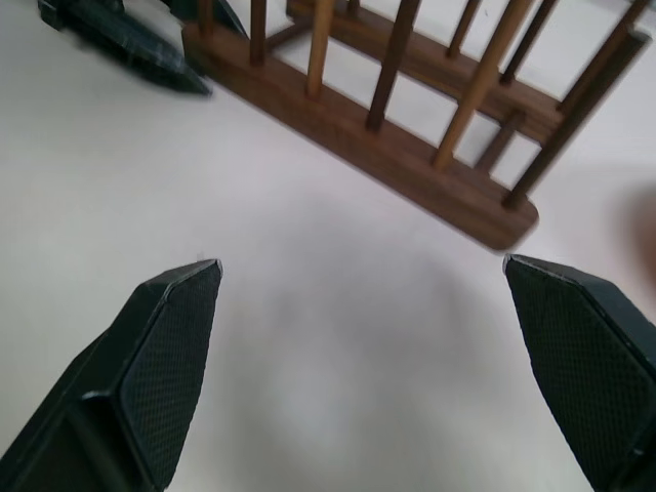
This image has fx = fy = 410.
<question>The rack near [410, 154] closer than 360 mm to the lens? Reply YES or NO.</question>
<answer>YES.</answer>
<question>What is the distance between the camera and the surface at [170, 301] (mm)?</question>
<answer>The surface at [170, 301] lies at roughly 72 mm from the camera.</answer>
<question>Give me the depth of the surface at [445, 268]. Use mm.</question>
<answer>The scene depth at the surface at [445, 268] is 173 mm.</answer>
<question>Measure the surface at [153, 398] to the rack near [410, 154], straight line. Use mm.</question>
<answer>The surface at [153, 398] and the rack near [410, 154] sit about 160 mm from each other.</answer>
<question>the surface at [467, 202] vs the surface at [153, 398], which is further away</question>
<answer>Of the surface at [467, 202] and the surface at [153, 398], the one farther from the camera is the surface at [467, 202].</answer>
